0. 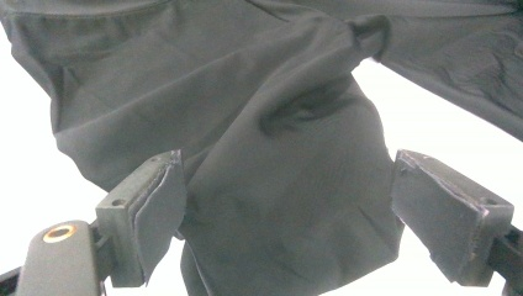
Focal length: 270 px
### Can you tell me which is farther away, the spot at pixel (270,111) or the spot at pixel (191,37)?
spot at pixel (191,37)

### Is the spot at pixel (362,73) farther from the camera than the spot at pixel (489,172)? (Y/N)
Y

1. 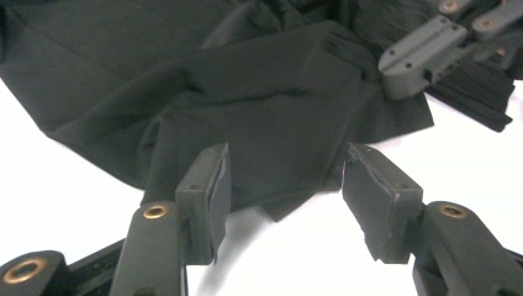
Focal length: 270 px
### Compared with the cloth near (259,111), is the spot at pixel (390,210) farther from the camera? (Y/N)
N

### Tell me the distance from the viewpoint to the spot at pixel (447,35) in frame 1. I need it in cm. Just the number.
12.6

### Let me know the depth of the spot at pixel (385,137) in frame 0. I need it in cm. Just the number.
17.8

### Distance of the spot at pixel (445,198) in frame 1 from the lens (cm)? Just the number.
17.1

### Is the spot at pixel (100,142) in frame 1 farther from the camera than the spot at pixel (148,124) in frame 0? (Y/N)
N

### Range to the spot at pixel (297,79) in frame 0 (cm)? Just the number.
19.3

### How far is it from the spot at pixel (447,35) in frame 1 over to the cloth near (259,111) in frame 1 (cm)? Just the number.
10.1

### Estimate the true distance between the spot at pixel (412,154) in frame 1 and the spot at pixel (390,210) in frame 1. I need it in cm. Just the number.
14.0

